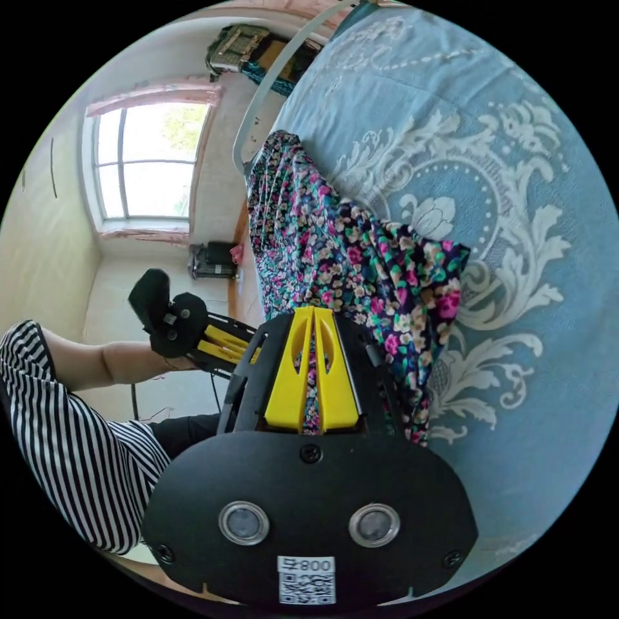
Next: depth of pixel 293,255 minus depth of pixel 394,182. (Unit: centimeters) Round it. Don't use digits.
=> ten centimetres
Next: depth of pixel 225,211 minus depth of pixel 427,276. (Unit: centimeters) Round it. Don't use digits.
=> two hundred fifteen centimetres
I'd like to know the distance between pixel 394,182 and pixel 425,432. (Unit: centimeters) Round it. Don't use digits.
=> eighteen centimetres
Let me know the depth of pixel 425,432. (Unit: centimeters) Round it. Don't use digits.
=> nine centimetres
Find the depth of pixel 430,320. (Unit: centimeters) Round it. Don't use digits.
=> eight centimetres
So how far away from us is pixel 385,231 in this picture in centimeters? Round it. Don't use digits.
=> ten centimetres
